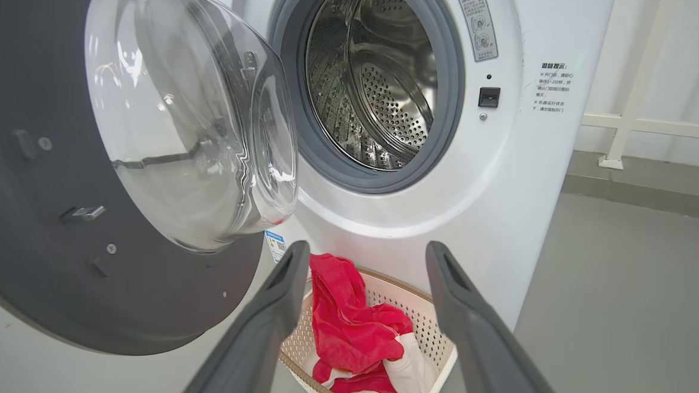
**Question:** More than 900 millimeters between the camera and the basket located at (435, 357)? (yes/no)
**Answer:** No.

**Question:** In this image, which is closer: point (367, 232) or point (150, 93)? Tell me briefly.
**Answer:** point (150, 93)

**Question:** What is the depth value of point (394, 314)? Answer in a sentence.
**Answer:** The camera is 506 millimeters from point (394, 314).

**Question:** Is the distance from the camera to the clothes located at (353, 334) greater than the distance to point (398, 106)? (yes/no)
**Answer:** No.

**Question:** Distance of point (609, 9) from the lens? Answer in a sentence.
**Answer:** It's about 228 millimeters away.

**Question:** So how far away from us is point (27, 174) in this picture? Tell me briefly.
**Answer:** About 148 millimeters.

**Question:** Can you estimate how far the clothes located at (353, 334) is from the basket located at (435, 357)? Answer in a sentence.
**Answer:** That's roughly 150 millimeters.

